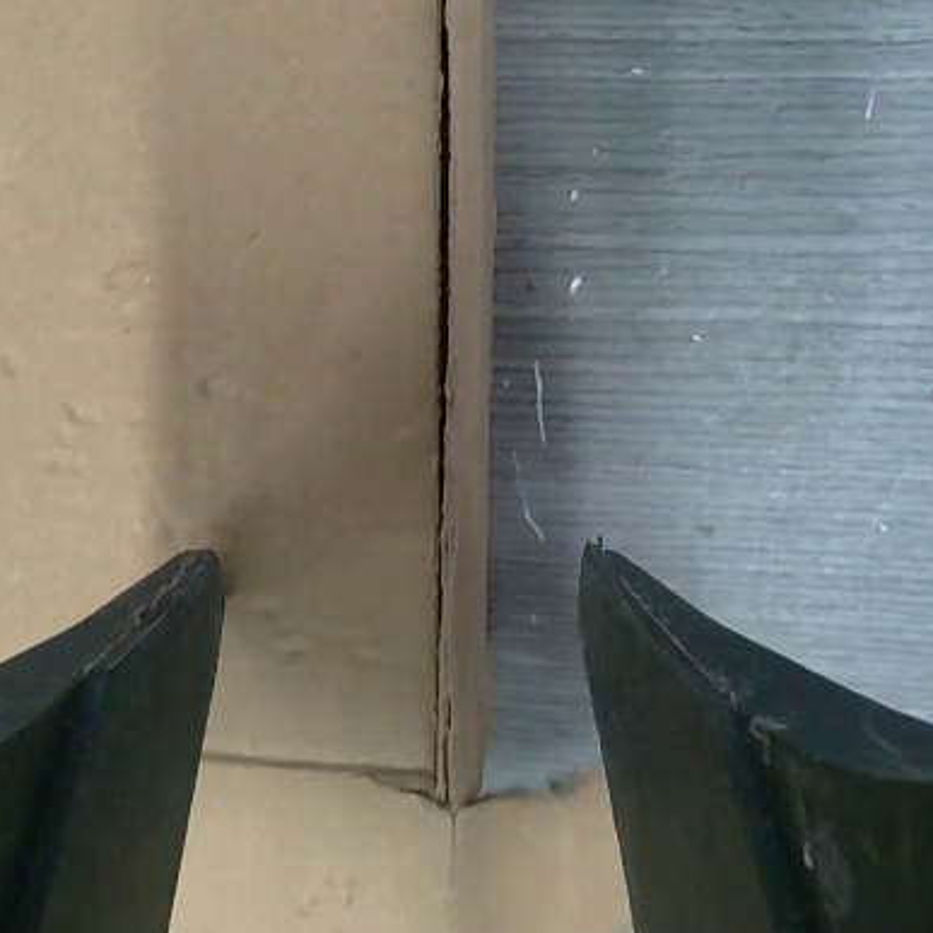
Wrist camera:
[request] The cardboard at (59, 261), left or right of the fingertips, and how much (millimeters)?
[reply] left by 57 mm
[request] How far in the gripper's pointing direction does the cardboard at (59, 261) lie beyond the fingertips (millimeters)?
[reply] 45 mm
